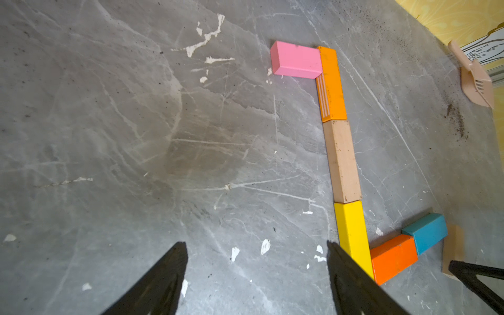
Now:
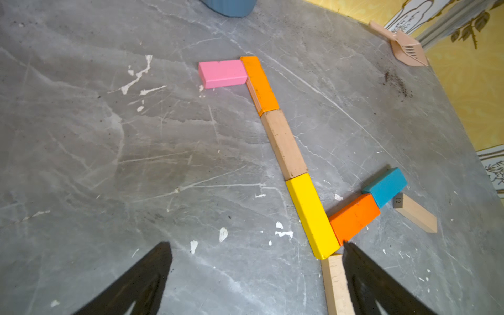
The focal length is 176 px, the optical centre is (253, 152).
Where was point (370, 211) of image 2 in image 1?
[409, 256]
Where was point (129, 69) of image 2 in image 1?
[198, 27]
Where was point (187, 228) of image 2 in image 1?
[231, 232]
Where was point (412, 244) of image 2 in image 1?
[434, 296]
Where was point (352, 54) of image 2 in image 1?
[422, 74]
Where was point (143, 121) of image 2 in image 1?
[204, 96]
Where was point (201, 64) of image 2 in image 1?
[278, 43]
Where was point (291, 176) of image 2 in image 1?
[345, 201]
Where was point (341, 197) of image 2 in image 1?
[381, 232]
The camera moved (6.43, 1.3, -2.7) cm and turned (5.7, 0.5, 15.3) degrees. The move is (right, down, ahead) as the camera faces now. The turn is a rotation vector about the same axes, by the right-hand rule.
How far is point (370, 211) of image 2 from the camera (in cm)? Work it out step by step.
Same point in image 1: (409, 256)
Lens distortion: small, but non-square pixels can throw off triangulation
Estimated depth ≈ 24.1 cm
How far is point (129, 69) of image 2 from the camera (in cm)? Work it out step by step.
Same point in image 1: (198, 27)
Lens distortion: small, but non-square pixels can throw off triangulation
Estimated depth ≈ 20.4 cm
